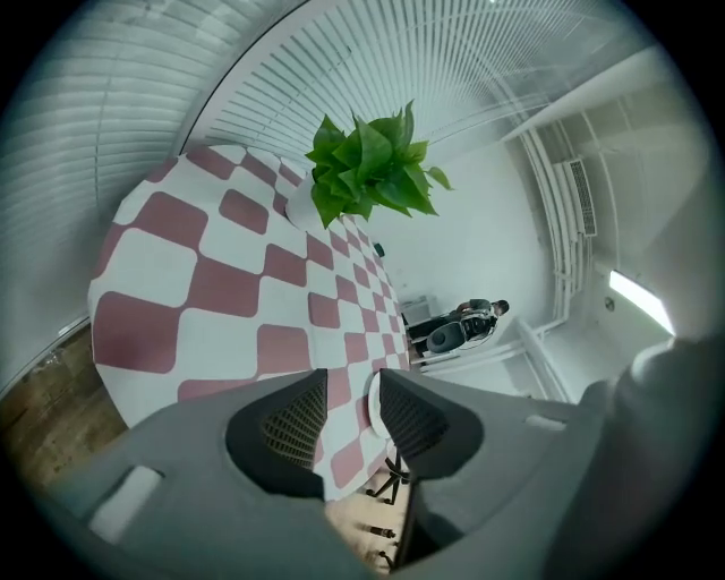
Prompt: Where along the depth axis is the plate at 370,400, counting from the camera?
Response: It's 0.316 m away.

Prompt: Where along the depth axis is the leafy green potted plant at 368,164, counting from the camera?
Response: It's 0.168 m away.

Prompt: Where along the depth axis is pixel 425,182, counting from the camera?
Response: It's 0.194 m away.

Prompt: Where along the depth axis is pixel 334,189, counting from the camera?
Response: It's 0.196 m away.

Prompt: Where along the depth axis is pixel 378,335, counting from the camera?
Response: It's 0.470 m away.

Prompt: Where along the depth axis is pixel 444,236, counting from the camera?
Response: It's 2.285 m away.

